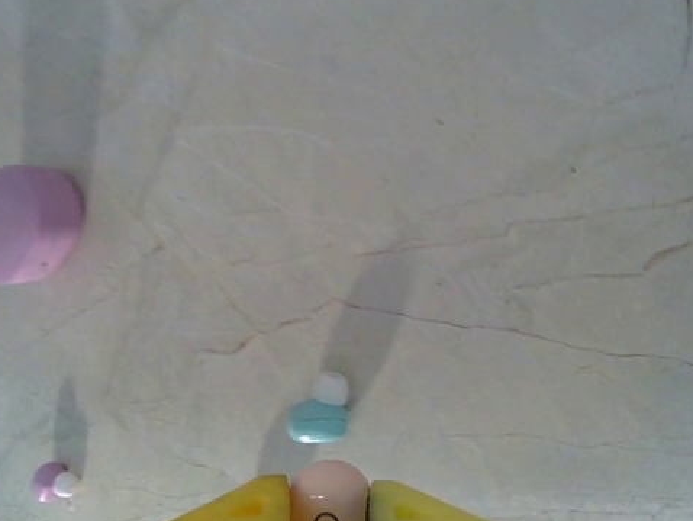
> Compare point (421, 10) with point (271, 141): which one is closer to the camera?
The closer one is point (421, 10).
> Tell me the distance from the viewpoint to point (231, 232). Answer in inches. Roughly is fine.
About 8 inches.
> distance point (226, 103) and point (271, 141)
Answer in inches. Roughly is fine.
Best guess: 1 inch.
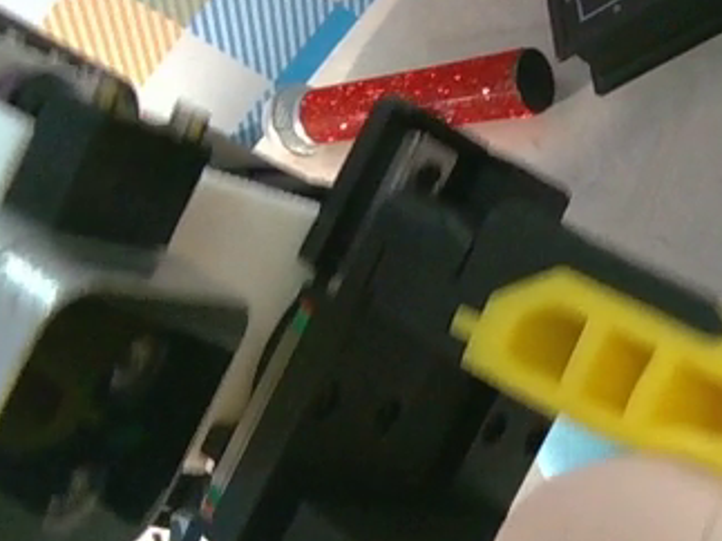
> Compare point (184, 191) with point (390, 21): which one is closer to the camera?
The closer one is point (184, 191).
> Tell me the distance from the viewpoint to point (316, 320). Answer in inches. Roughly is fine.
About 6 inches.
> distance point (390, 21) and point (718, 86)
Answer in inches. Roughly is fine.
Best guess: 11 inches.
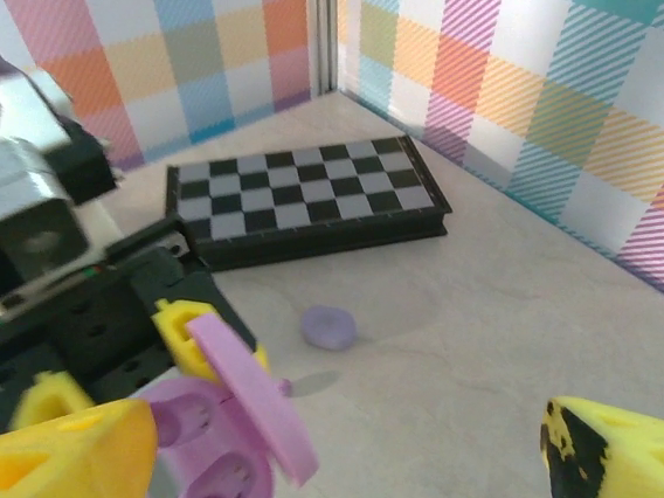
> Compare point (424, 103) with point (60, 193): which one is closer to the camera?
The closer one is point (60, 193).
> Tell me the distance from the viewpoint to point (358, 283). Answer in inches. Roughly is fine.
About 22 inches.
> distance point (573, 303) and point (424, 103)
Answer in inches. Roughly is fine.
Best guess: 15 inches.
